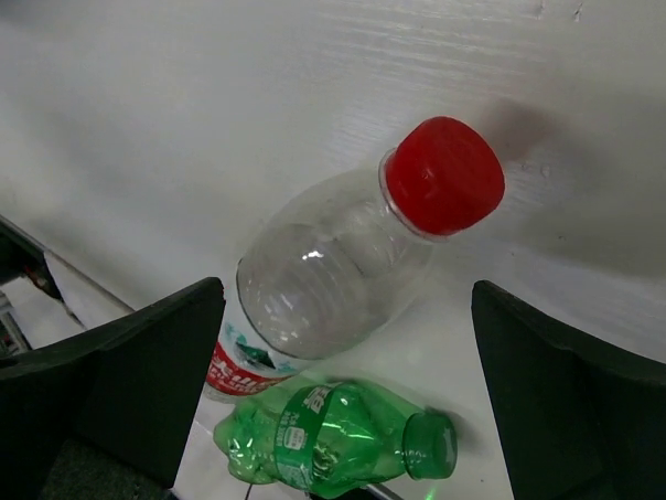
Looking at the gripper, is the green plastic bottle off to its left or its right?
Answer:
left
